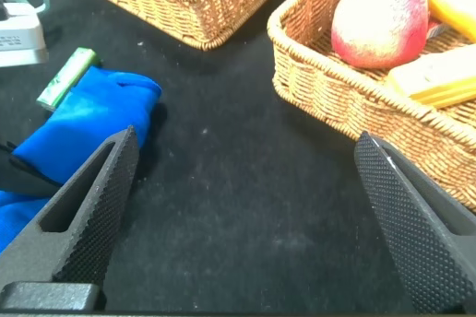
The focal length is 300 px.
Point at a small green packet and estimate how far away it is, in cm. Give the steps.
Pixel: (67, 76)
Endpoints: (40, 104), (92, 51)
Size in pixels = √((92 − 40)² + (104 − 51)²) = 74 px
Real size ≈ 8.4 cm
Depth = focal length × real size / size in pixels = 300 × 8.4 / 74 = 34.1 cm
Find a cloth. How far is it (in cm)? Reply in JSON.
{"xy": [69, 123], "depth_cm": 24.7}
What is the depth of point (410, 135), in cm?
19.8
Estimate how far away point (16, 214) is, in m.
0.221
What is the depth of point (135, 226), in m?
0.252
